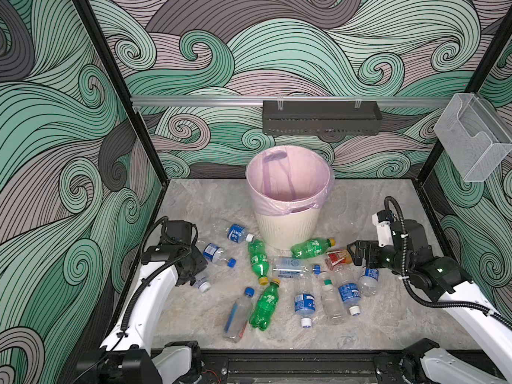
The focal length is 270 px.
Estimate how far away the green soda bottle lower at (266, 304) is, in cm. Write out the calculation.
Opposite edges: (254, 328), (279, 279)
True size ≈ 16.4 cm
Size in the image = √((279 - 254)² + (328 - 279)²) = 55 px
Distance from the camera = focal length · true size / size in the image = 270 · 16.4 / 55 = 80.5 cm
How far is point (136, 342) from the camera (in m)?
0.412
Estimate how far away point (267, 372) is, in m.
0.762
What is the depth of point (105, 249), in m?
0.872
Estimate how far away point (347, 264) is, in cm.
91.7
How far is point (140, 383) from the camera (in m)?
0.388
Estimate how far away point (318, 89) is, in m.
0.952
